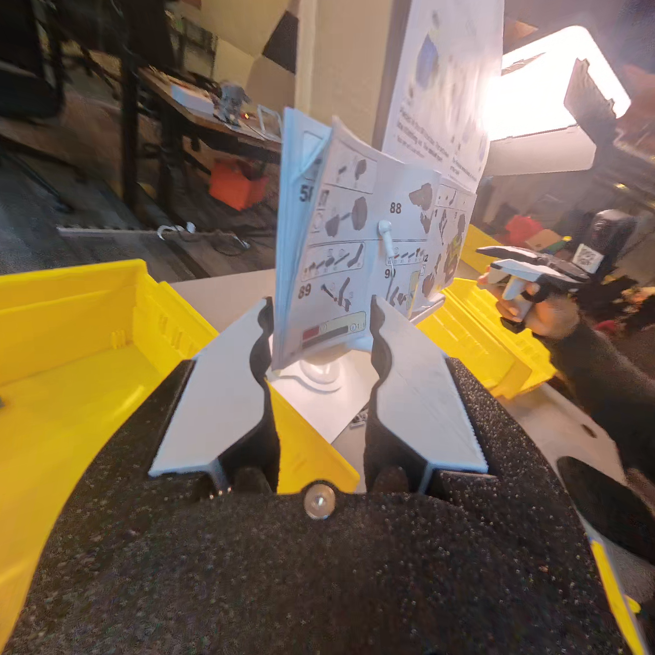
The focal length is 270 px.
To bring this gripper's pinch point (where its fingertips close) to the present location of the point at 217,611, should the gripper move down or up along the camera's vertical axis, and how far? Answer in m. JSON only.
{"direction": "down", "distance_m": 0.055}

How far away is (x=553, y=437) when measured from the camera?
1.823ft

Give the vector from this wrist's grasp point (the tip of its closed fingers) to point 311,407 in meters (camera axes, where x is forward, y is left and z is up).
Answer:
(0.201, 0.021, -0.117)

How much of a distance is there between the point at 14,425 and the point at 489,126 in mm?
563

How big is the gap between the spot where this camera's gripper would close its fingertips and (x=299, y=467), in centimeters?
15.5

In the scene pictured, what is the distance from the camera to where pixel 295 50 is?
138.5cm

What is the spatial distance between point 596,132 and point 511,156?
8.05 inches

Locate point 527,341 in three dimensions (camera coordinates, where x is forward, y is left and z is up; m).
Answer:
(0.669, -0.486, -0.035)

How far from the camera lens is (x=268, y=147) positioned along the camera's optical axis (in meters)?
1.58

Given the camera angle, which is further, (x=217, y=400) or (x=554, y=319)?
(x=554, y=319)

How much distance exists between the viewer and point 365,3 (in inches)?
4.90

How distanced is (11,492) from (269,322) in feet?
0.78

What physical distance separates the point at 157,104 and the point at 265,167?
2.528 ft

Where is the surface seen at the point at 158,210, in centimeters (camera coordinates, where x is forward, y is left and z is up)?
(174.1, 107.1, 73.8)

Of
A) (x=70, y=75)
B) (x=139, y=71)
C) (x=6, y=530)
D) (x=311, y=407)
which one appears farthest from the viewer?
(x=70, y=75)

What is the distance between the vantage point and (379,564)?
0.04 metres

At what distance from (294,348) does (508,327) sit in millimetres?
454

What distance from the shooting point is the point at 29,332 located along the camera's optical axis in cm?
22.4

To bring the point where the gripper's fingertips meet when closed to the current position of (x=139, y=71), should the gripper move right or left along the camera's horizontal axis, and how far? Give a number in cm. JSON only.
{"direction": "left", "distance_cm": 88.1}

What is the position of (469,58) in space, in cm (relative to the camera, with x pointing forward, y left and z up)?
(23.3, -12.1, 22.8)

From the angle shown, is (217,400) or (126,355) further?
(126,355)

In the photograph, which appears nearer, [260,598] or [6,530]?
[260,598]

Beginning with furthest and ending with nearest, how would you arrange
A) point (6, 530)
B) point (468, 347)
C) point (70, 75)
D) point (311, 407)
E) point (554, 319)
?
1. point (70, 75)
2. point (468, 347)
3. point (554, 319)
4. point (311, 407)
5. point (6, 530)

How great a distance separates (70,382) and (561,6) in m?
4.96

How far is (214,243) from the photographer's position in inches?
70.19

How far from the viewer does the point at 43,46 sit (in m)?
1.26

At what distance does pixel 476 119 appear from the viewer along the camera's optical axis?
0.29 meters
